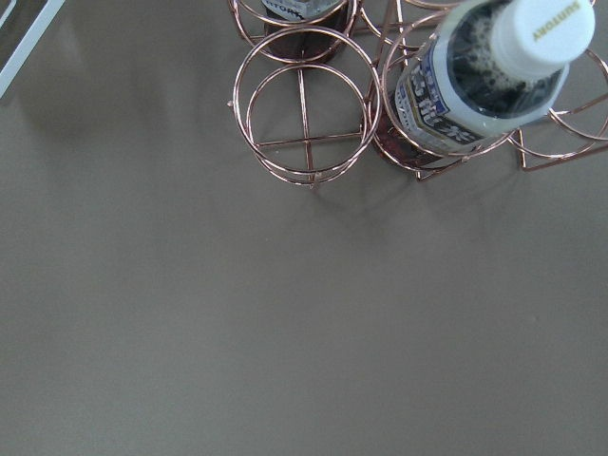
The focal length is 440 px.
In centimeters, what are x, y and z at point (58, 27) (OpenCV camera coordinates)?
(-21.1, -17.5, 37.8)

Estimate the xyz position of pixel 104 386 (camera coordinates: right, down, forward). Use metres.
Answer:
(-0.167, 0.131, 0.370)

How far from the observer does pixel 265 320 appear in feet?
1.210

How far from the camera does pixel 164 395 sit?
369mm

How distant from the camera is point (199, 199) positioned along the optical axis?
372mm

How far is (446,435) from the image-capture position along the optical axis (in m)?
0.364

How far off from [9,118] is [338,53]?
28.7 centimetres

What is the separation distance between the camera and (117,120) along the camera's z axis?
37.5cm

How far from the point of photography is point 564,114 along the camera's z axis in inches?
14.52

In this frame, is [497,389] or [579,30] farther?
[497,389]

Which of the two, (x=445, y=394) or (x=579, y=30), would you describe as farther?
(x=445, y=394)

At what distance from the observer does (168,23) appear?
1.234 feet

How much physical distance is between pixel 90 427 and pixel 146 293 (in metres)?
0.122

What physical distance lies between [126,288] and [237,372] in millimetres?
117

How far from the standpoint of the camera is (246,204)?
14.62 inches

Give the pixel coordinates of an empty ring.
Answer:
[302, 142]

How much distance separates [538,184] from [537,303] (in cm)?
9.9
